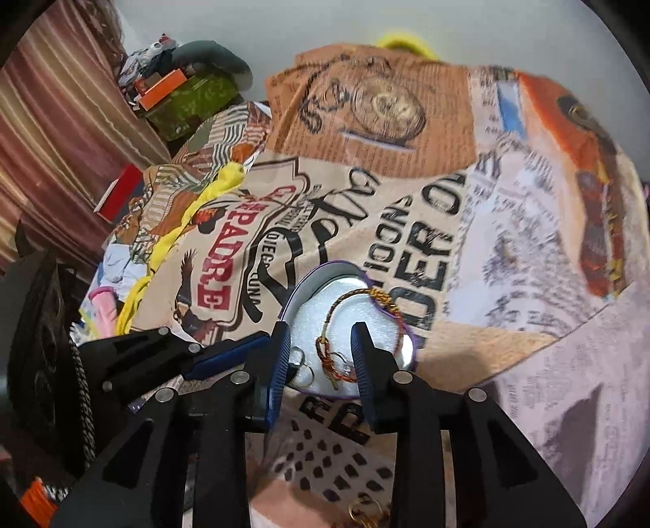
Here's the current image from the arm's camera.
Between the green bag seen at <195, 98> and the spot at pixel <306, 193>, what's closest to the camera?
Answer:
the spot at pixel <306, 193>
What's the z-distance of the spot at pixel <311, 483> from the camera? Report lengths in centimetres.
Answer:
11.5 cm
If I drew a straight line from the spot at pixel <195, 166> to the spot at pixel <222, 125>, how long would it be? Report lengths in centimetres.
Answer:
19.3 cm
Measured from the camera, is the spot at pixel <222, 125> farther than the spot at pixel <190, 379>?
Answer:
yes
Quick sanity check: the spot at pixel <195, 166> more than 100 cm out from the camera?
Answer:
no
Depth to the spot at pixel <127, 139>, please. Report lengths in centimetres.
Answer:
111.1 cm
